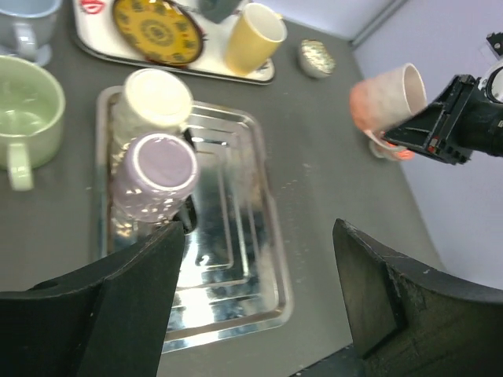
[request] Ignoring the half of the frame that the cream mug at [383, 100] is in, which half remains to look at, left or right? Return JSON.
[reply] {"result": "left"}
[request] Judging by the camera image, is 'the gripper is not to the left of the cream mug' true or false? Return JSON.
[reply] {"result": "false"}
